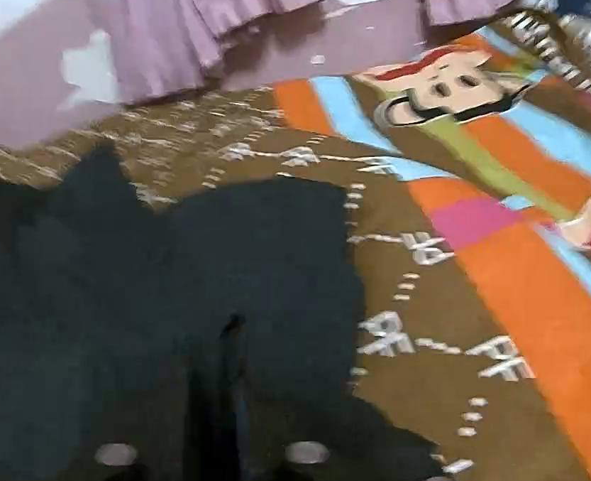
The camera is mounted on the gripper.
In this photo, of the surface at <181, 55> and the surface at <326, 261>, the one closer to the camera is the surface at <326, 261>.
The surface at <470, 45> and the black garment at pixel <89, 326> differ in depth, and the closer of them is the black garment at pixel <89, 326>.
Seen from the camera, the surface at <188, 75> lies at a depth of 836 millimeters.
